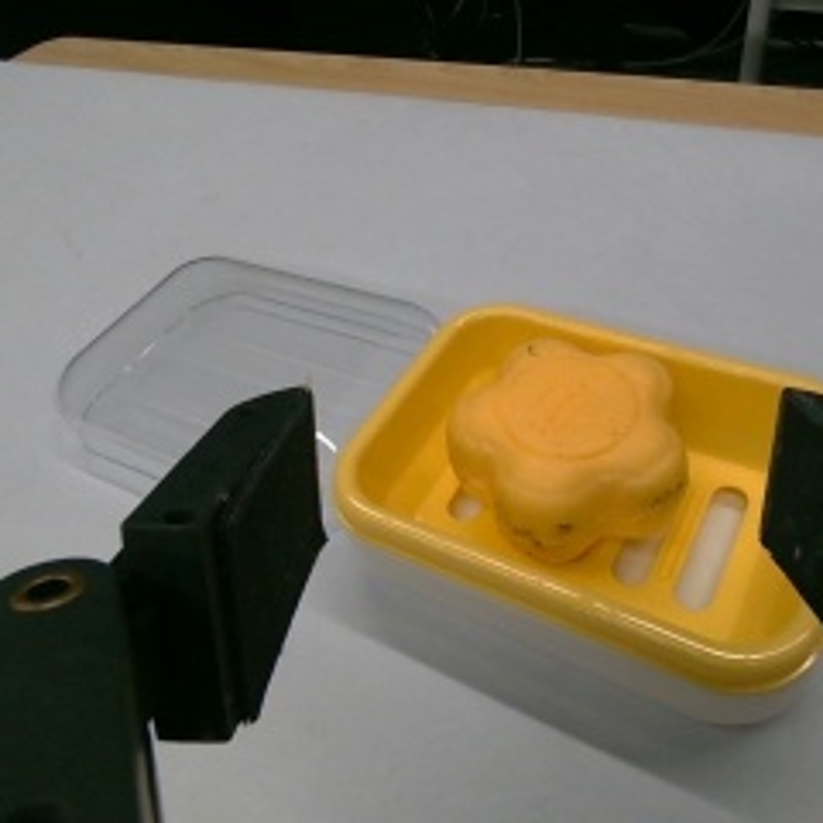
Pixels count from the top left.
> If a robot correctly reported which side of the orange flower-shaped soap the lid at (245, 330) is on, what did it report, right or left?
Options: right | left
left
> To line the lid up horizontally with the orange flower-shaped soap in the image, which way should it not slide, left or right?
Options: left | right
left
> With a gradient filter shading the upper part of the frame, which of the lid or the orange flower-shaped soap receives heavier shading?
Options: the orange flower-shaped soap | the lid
the lid
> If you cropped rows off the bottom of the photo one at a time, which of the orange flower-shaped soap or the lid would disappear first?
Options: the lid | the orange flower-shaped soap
the orange flower-shaped soap
